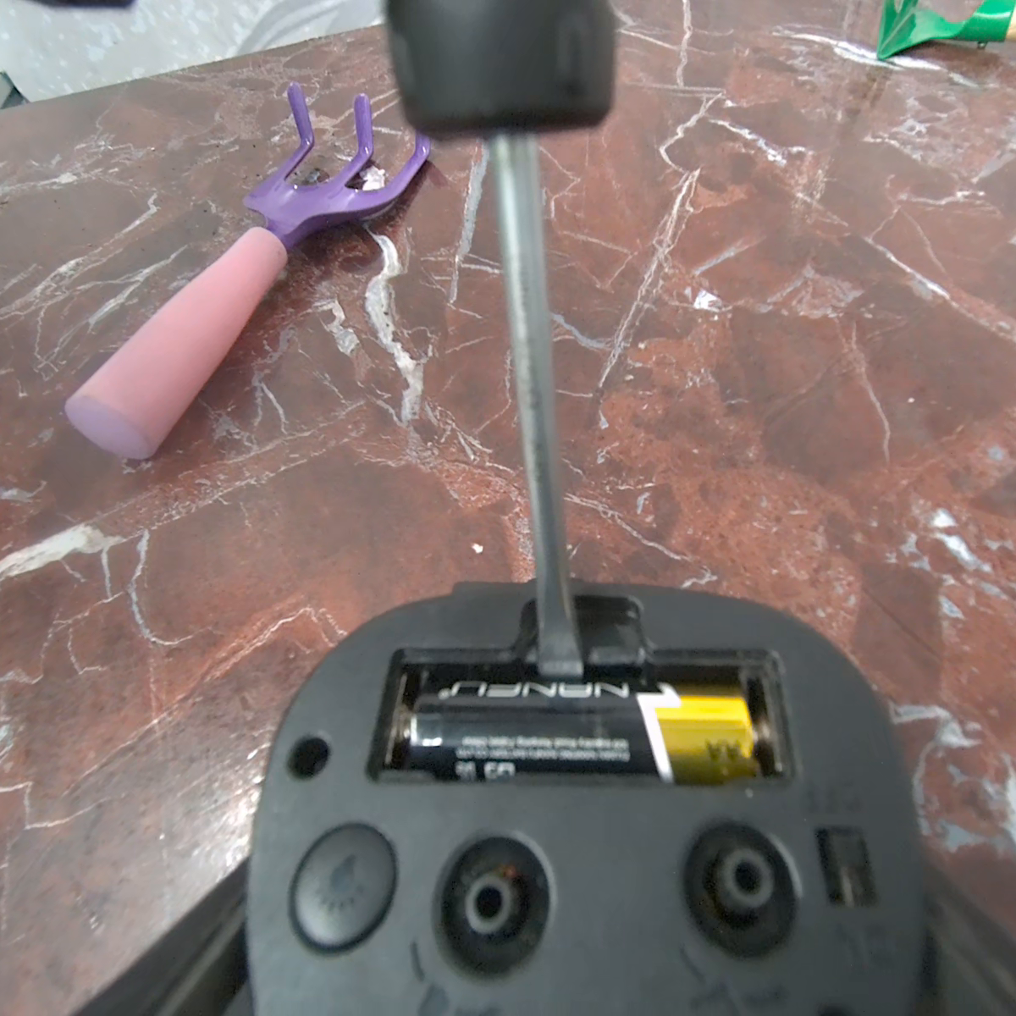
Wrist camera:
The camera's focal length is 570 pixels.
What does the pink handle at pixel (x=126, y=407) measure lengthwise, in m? 0.103 m
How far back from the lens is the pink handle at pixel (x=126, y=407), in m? 0.179 m
